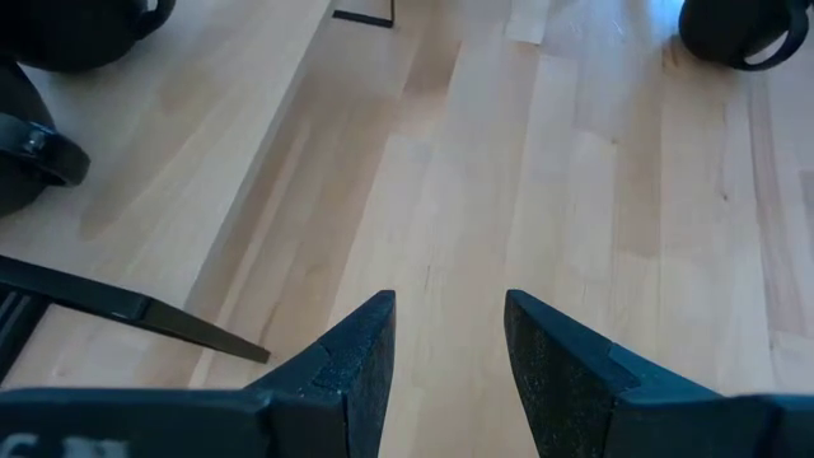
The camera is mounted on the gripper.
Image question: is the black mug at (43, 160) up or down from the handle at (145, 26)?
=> down
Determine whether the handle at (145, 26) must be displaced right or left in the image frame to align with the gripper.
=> right
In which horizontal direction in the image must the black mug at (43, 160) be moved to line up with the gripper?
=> right
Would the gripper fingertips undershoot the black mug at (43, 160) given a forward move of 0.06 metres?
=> Yes.
